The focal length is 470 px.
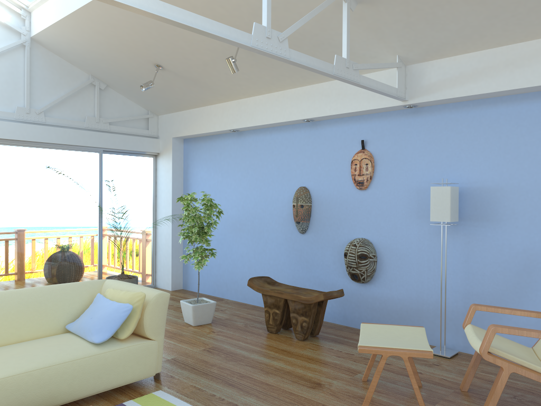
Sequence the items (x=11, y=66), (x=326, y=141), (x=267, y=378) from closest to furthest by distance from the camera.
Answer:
1. (x=267, y=378)
2. (x=326, y=141)
3. (x=11, y=66)

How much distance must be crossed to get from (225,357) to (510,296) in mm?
2408

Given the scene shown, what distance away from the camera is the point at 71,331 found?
3346 millimetres

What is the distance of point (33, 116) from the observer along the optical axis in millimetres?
5652

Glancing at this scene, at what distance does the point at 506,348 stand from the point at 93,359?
2.64 m

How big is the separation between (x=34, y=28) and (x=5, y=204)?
2.10 metres

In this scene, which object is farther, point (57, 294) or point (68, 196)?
point (68, 196)

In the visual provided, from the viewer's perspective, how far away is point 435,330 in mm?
4281

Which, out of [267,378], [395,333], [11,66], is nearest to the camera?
[395,333]

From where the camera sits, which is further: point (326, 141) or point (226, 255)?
point (226, 255)

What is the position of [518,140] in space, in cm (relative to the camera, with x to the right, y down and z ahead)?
(201, -51, 381)

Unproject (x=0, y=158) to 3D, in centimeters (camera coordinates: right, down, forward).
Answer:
(-312, -51, 542)

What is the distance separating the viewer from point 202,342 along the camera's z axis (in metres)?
4.34

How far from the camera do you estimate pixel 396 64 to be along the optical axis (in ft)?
13.5

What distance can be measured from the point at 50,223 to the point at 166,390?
3452mm

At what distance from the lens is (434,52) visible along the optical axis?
3.98m

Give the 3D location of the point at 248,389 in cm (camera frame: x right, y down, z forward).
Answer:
(-15, 130, 328)

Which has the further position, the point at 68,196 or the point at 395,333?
the point at 68,196

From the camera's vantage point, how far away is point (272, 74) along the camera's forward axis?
4.99 metres

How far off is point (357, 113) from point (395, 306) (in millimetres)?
1944

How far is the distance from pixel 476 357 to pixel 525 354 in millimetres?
329

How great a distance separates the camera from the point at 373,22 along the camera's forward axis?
12.5 feet

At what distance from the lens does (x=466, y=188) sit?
4088 millimetres
